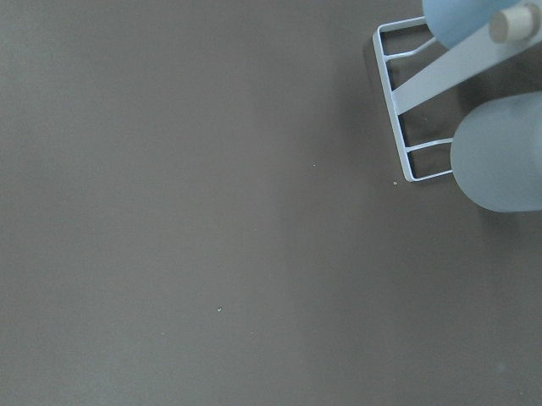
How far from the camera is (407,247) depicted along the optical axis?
340 mm

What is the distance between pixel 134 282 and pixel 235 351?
0.103 metres

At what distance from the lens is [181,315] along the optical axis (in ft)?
1.087

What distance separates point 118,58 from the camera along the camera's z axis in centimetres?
32.4

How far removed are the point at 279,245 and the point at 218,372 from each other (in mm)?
120

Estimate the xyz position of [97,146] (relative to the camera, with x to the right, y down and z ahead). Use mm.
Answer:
(-143, -48, 325)

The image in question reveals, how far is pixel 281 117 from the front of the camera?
13.08 inches

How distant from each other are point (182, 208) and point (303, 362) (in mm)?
167

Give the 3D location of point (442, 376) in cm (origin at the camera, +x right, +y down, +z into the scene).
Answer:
(14.9, 15.0, 34.3)

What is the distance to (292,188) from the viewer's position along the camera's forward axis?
0.334 metres

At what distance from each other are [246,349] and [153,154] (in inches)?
7.18

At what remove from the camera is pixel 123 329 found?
32.9 centimetres

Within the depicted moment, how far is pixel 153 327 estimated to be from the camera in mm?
330

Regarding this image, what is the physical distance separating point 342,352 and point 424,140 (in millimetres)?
195

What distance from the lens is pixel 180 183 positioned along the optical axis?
32.9 cm

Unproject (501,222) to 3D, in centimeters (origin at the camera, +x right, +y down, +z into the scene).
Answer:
(20.1, 1.5, 34.3)

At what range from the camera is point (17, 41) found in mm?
320

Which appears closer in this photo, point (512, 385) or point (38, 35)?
point (38, 35)

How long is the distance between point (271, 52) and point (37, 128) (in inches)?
7.98
